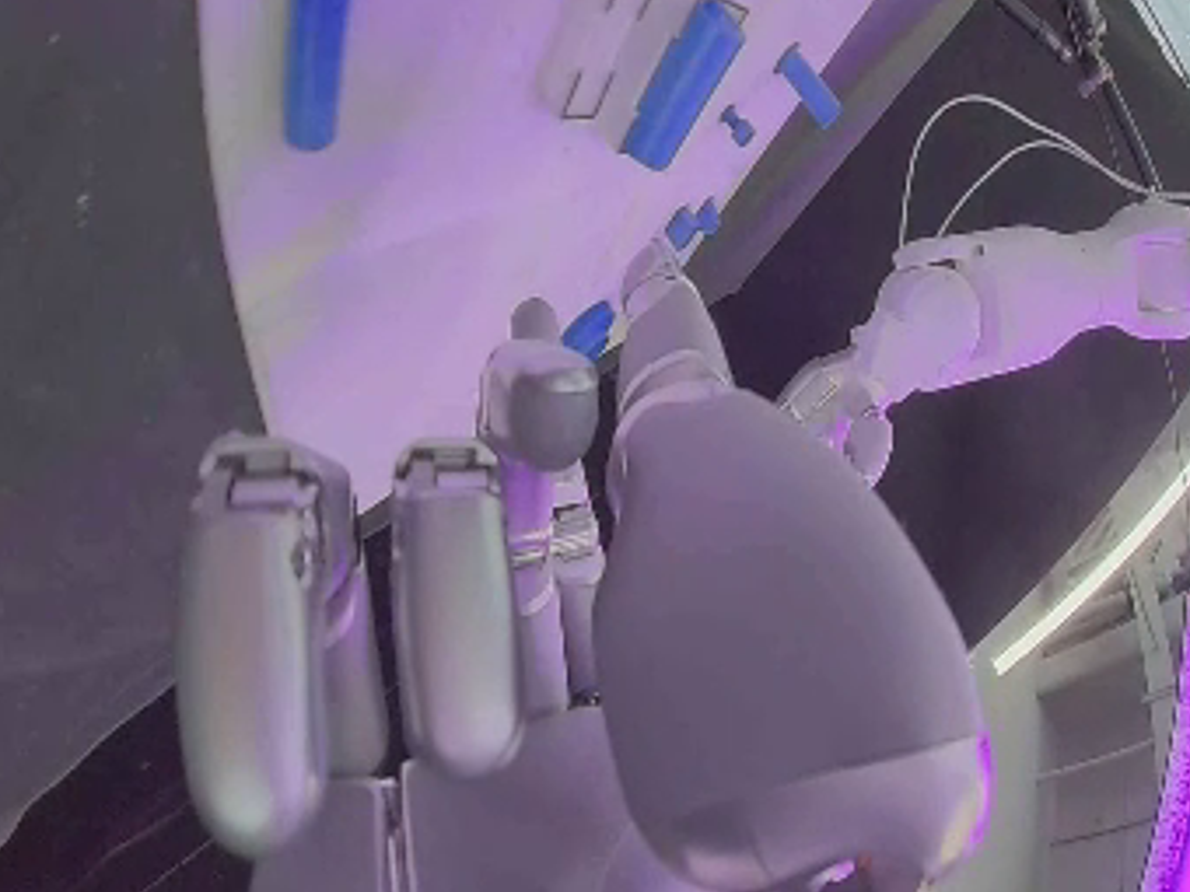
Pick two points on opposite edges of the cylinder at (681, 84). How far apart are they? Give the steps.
Real size ≈ 6.6 cm
Opposite edges: (635, 160), (730, 5)
Size in the image = √((730 − 635)² + (160 − 5)²) = 182 px
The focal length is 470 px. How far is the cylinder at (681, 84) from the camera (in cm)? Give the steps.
Distance from the camera = focal length × real size / size in the image = 470 × 6.6 / 182 = 17.0 cm
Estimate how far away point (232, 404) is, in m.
0.14
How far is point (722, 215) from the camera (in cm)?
44.6
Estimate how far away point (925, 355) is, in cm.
36.3
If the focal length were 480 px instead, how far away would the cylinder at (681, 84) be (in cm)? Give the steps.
Distance from the camera = focal length × real size / size in the image = 480 × 6.6 / 182 = 17.4 cm
